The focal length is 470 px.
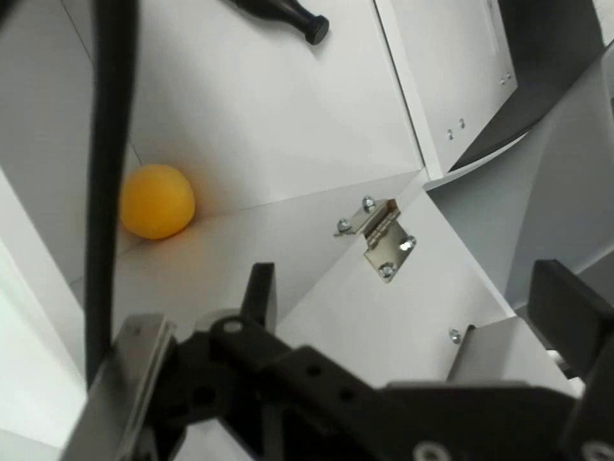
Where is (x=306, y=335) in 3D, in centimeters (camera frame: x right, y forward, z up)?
(0.0, 20.0, -4.5)

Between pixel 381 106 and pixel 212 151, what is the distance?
6.20 inches

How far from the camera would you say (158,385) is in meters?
0.10

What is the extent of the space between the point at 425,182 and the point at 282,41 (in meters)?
0.14

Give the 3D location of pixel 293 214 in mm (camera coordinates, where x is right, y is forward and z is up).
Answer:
(-10, 330, 11)

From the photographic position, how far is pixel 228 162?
394 millimetres

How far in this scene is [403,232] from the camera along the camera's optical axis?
0.27 metres

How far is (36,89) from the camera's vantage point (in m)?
0.39

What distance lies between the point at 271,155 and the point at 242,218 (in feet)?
0.18

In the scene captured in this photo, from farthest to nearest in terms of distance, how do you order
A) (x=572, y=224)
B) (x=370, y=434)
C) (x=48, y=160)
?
(x=48, y=160), (x=572, y=224), (x=370, y=434)

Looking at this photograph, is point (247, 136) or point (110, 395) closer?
point (110, 395)

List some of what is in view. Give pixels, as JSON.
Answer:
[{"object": "bottle", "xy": [292, 17]}, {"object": "black cable", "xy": [110, 161]}]

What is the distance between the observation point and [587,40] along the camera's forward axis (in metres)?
0.51

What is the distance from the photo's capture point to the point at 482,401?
89 mm

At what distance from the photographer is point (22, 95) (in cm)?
37.8

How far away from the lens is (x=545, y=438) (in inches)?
3.14

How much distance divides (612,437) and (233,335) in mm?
76

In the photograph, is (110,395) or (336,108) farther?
(336,108)
